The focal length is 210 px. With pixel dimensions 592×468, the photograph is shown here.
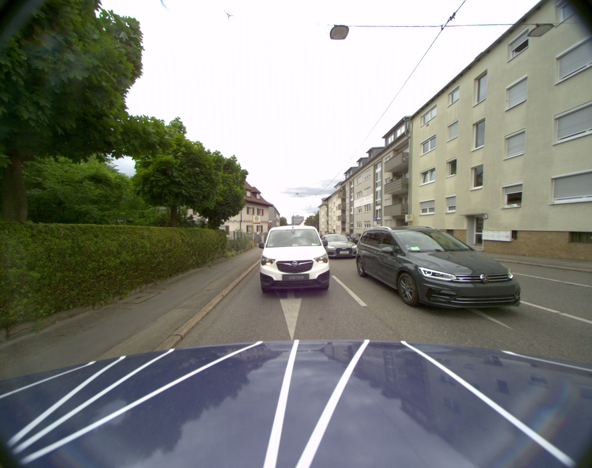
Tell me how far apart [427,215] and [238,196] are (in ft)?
57.8

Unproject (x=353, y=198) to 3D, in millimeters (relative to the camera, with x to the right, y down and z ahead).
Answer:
(11753, -7984, 43320)

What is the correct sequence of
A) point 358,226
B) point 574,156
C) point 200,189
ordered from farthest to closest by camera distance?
point 358,226 > point 574,156 > point 200,189

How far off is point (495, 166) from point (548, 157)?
2721mm

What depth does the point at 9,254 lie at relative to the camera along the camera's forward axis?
2.76 meters

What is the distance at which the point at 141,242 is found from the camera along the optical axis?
203 inches

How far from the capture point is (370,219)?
33683 mm

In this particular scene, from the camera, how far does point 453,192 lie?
647 inches

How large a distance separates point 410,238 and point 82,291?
6.74 metres

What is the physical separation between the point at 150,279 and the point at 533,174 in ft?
59.0

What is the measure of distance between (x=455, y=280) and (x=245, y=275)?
6.59m

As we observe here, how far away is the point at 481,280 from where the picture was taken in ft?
11.7

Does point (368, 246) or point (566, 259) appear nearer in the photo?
point (368, 246)

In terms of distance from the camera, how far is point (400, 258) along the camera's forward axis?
469 cm

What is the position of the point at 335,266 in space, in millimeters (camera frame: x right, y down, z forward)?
(1879, 1470, 10128)

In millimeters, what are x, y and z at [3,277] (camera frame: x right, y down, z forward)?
(-3735, 520, 2644)

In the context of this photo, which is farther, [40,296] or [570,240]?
[570,240]

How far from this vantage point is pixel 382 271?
5.10 m

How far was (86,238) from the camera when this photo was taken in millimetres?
3856

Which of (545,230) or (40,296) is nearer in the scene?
(40,296)

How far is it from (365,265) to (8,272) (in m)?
6.92

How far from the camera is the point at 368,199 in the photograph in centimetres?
3457

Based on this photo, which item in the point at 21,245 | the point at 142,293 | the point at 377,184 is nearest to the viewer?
the point at 21,245
